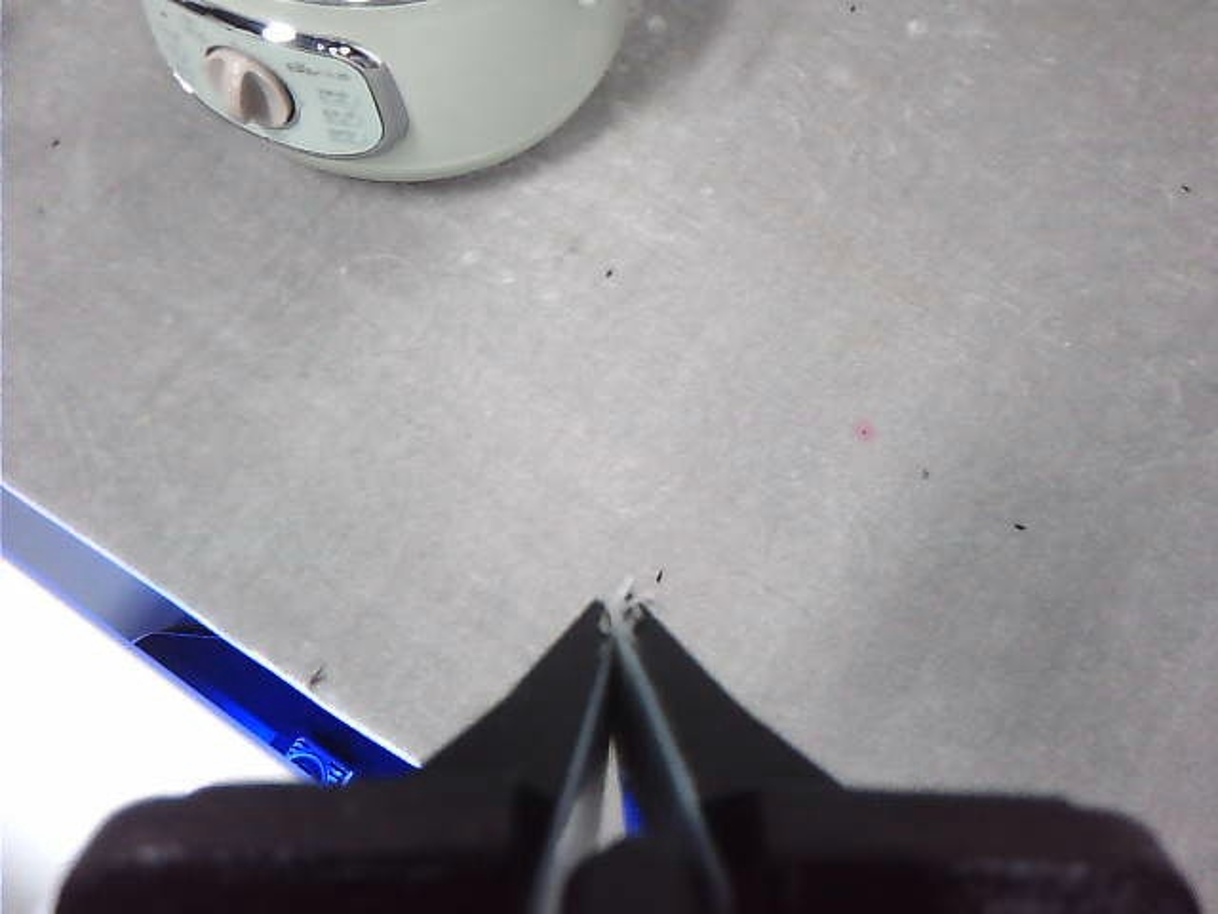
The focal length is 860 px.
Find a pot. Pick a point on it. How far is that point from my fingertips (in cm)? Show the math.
Where the fingertips would meet: at (623, 619), depth ≈ 13.4 cm
Pot: at (497, 79), depth ≈ 39.4 cm
Ahead = object depth - fingertip depth = 39.4 - 13.4 = 26.0 cm
Right of the fingertips ≈ -5.8 cm
Down from the fingertips ≈ -19.8 cm
Straight-line distance = sqrt(ahead^2 + right^2 + down^2) = sqrt(26.0^2 + (-5.8)^2 + (-19.8)^2) = 33.2 cm
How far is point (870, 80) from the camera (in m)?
0.51
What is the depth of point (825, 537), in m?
0.42
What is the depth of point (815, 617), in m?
0.41
